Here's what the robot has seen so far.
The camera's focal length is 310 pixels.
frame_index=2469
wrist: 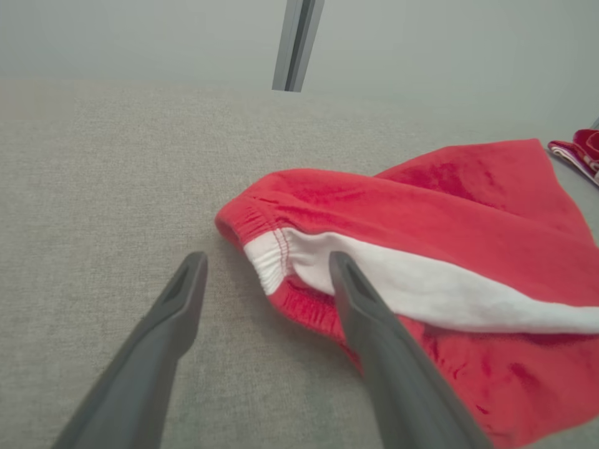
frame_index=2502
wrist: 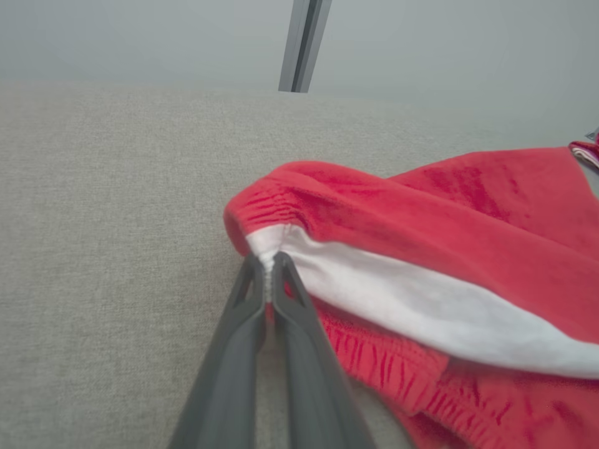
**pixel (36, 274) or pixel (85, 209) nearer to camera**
pixel (36, 274)

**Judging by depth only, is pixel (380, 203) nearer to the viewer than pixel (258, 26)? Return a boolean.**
true

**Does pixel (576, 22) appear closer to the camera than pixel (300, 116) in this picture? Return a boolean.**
false

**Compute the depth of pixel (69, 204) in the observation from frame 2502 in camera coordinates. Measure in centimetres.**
16.6 centimetres

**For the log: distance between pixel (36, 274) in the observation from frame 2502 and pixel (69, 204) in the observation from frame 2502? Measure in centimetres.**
4.7 centimetres

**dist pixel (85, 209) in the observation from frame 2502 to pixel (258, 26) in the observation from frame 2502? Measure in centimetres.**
49.4 centimetres

